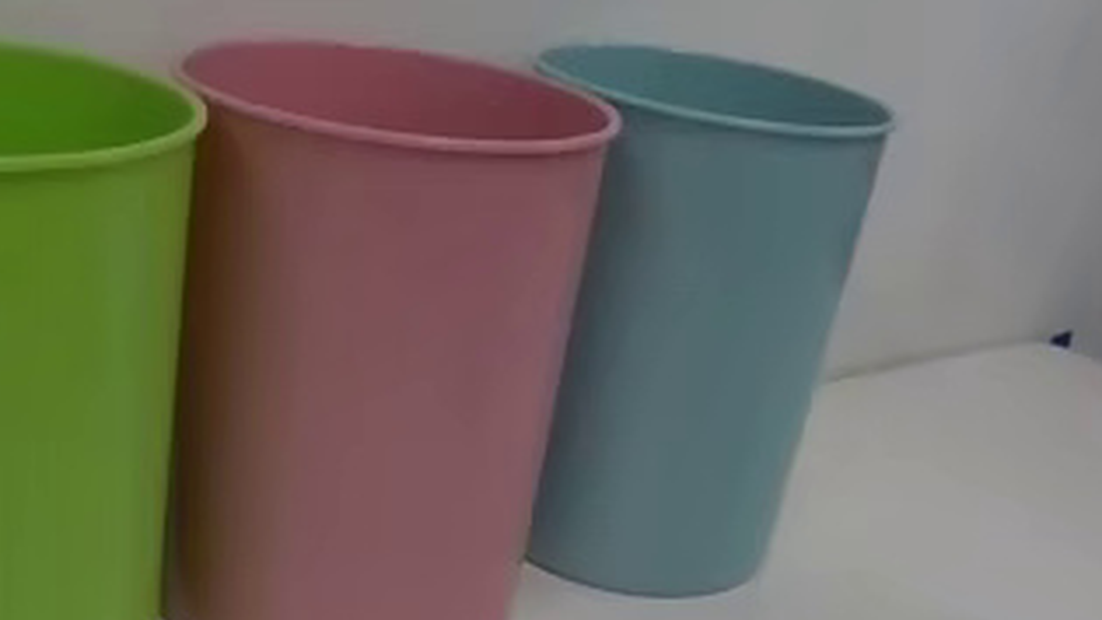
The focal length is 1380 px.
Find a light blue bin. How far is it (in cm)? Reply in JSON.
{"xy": [722, 236], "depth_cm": 56.8}
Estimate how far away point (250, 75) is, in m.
0.565
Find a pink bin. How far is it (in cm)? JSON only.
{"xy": [372, 306], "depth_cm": 46.8}
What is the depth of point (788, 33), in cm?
76.8
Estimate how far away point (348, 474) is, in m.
0.499
